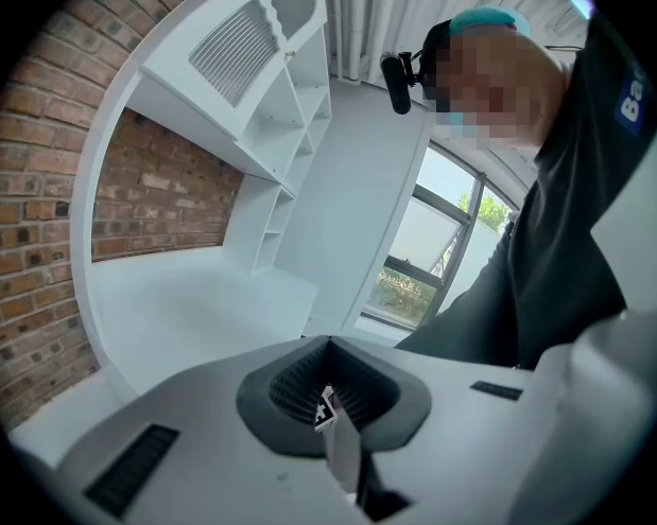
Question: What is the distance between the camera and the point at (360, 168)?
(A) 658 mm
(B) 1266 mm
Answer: B

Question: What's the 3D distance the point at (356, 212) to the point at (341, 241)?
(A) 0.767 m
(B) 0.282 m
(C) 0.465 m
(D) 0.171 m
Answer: B

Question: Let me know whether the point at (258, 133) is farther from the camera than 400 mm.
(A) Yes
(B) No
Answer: A

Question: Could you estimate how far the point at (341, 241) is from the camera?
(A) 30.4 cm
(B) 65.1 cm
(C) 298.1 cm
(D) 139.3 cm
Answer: D

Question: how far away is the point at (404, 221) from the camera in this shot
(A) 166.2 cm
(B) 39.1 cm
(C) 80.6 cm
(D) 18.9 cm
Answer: A

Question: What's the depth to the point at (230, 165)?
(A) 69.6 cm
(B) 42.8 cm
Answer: A

